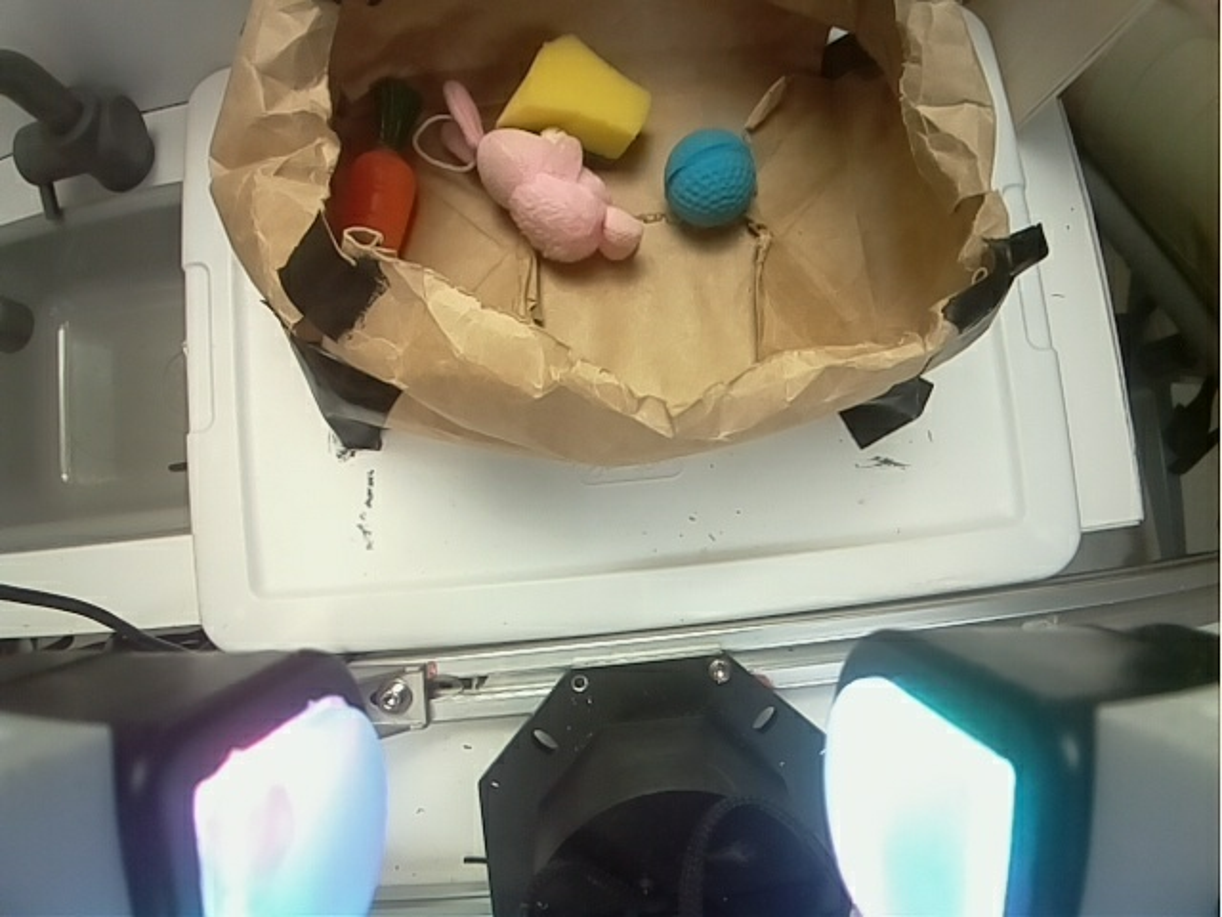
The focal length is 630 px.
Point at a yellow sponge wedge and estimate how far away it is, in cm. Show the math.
Position in the image: (575, 98)
Opposite edges: (525, 76), (633, 141)
Size in pixels = √((633 − 525)² + (141 − 76)²) = 126 px
Actual size ≈ 5.3 cm
Depth = focal length × actual size ÷ size in pixels = 630 × 5.3 ÷ 126 = 26.5 cm
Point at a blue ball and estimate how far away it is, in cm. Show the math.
Position in the image: (711, 176)
Opposite edges: (710, 128), (710, 228)
Size in pixels = 228 − 128 = 100 px
Actual size ≈ 4.0 cm
Depth = focal length × actual size ÷ size in pixels = 630 × 4.0 ÷ 100 = 25.2 cm
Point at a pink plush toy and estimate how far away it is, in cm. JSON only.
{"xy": [556, 197], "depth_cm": 25.4}
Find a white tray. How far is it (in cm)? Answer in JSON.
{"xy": [631, 545], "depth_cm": 28.2}
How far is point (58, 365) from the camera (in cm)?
36.1
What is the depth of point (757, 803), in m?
0.182
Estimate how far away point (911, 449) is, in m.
0.282
